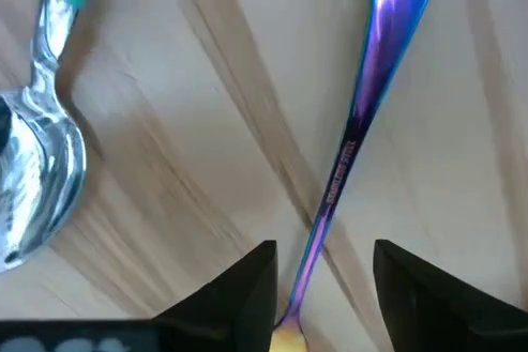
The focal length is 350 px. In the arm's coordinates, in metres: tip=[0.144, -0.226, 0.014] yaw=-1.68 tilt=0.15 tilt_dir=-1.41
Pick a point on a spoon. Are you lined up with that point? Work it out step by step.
Spoon: at (17, 183)
Where the gripper would land: (316, 229)
Gap right in the picture ≈ -0.093 m
Gap up in the picture ≈ 0.024 m
Picture right, in the arm's axes = (cos(yaw), sin(yaw)) = (cos(-1.68), sin(-1.68)) = (-0.109, -0.994)
Picture up, in the arm's axes = (-sin(yaw), cos(yaw)) = (0.994, -0.109)
Move = gap right × picture right + gap up × picture up = -0.093 × (-0.109, -0.994) + 0.024 × (0.994, -0.109) = (0.034, 0.090) m
Goal = tip + move = (0.144, -0.226) + (0.034, 0.090) = (0.178, -0.136) m
Distance to move = √(0.034² + 0.090²) = 0.096 m
Lined up (within 0.02 m)? 0.096 ≥ 0.02, so no
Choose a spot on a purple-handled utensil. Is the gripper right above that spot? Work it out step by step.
Purple-handled utensil: at (355, 150)
Where the gripper would land: (316, 229)
Gap right in the picture ≈ 0.013 m
Gap up in the picture ≈ 0.030 m
Picture right, in the arm's axes = (cos(yaw), sin(yaw)) = (cos(-1.68), sin(-1.68)) = (-0.109, -0.994)
Picture up, in the arm's axes = (-sin(yaw), cos(yaw)) = (0.994, -0.109)
Move = gap right × picture right + gap up × picture up = 0.013 × (-0.109, -0.994) + 0.030 × (0.994, -0.109) = (0.028, -0.016) m
Goal = tip + move = (0.144, -0.226) + (0.028, -0.016) = (0.172, -0.242) m
Distance to move = √(0.028² + (-0.016)²) = 0.032 m
Lined up (within 0.02 m)? 0.032 ≥ 0.02, so no
